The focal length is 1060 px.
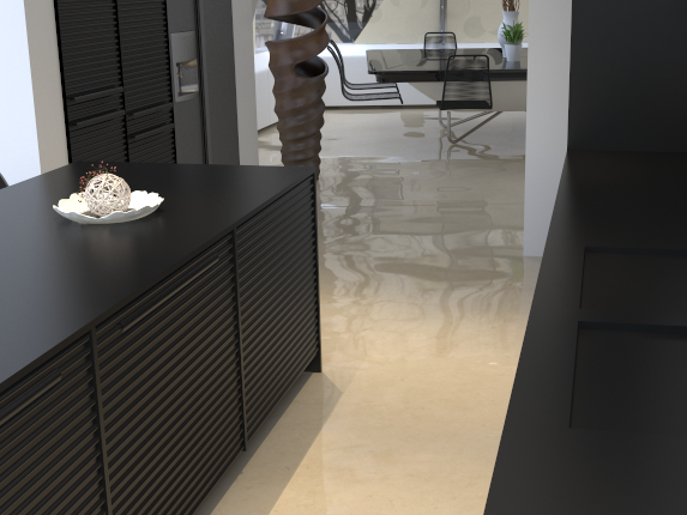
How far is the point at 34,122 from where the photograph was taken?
4.92 metres

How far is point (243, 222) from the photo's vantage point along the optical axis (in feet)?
11.2

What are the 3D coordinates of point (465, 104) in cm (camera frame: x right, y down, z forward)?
(103, -128, 889)

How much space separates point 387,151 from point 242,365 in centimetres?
639

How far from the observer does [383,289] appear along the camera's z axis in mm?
5498

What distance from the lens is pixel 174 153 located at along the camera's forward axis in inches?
251

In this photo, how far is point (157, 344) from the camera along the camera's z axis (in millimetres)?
2772

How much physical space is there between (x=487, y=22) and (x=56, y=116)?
8.39m

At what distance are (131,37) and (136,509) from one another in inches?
143

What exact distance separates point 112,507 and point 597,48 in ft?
9.15

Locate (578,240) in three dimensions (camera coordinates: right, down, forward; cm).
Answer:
(67, -5, 298)

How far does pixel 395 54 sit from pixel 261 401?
7568 mm

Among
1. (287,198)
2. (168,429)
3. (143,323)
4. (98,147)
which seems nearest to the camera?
(143,323)

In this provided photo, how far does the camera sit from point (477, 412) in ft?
12.9

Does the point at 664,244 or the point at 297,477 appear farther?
the point at 297,477

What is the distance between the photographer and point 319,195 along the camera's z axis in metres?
7.80

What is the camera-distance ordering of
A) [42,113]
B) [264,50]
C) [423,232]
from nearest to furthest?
[42,113] → [423,232] → [264,50]

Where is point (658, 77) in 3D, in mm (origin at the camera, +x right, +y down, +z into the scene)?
(1289, -738, 4289)

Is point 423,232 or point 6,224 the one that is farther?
point 423,232

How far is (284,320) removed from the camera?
12.7 ft

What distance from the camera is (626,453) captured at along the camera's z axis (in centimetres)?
167

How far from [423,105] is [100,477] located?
34.9 feet

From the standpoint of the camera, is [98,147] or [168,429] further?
[98,147]
